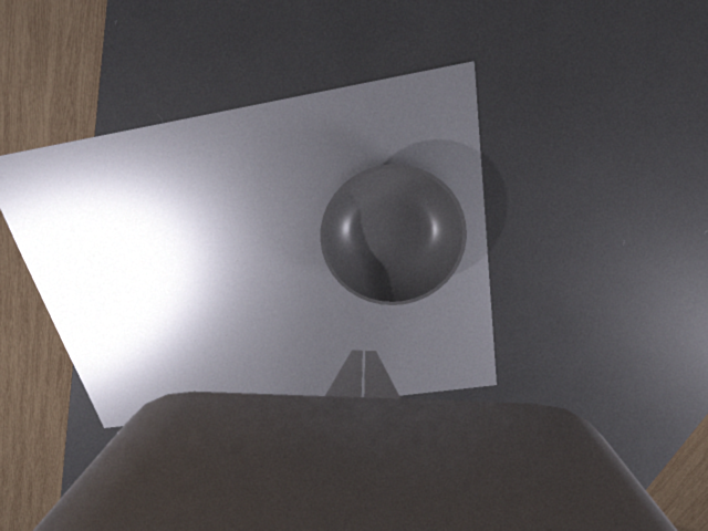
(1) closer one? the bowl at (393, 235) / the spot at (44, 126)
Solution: The bowl at (393, 235) is in front.
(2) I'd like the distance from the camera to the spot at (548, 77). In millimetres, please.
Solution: I'd say 277 millimetres.
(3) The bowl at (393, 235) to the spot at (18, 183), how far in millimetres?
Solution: 311 millimetres or so.
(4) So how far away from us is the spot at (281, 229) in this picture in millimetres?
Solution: Estimated at 323 millimetres.
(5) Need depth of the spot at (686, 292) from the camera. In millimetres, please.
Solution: About 323 millimetres from the camera.
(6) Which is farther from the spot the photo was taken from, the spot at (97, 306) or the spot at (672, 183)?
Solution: The spot at (97, 306), I'd say.
